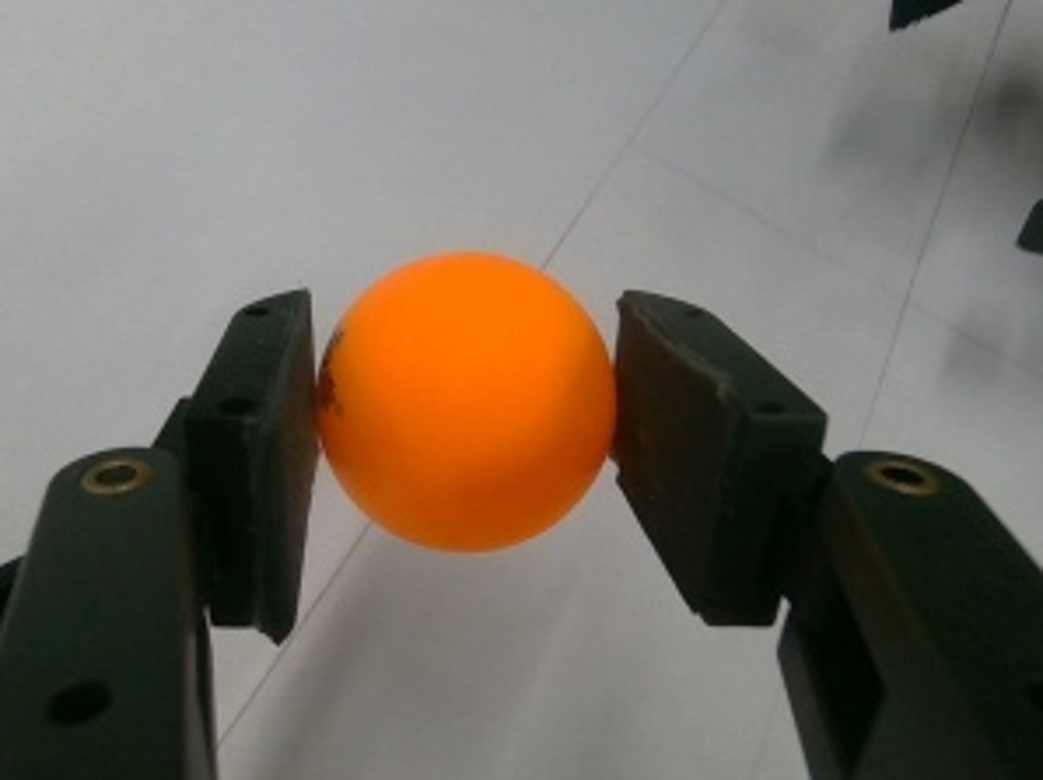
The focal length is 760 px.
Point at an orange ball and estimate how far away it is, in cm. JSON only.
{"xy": [467, 403], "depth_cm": 10.2}
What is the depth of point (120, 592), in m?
0.062
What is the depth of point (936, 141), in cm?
25.4
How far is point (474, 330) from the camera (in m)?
0.104
